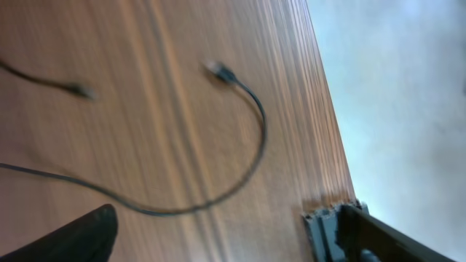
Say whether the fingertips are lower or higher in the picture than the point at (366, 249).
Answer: Higher.
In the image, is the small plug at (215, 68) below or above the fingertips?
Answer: Above.
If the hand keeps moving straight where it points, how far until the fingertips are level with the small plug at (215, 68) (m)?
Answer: 0.164 meters.
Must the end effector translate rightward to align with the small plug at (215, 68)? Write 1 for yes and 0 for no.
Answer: 0
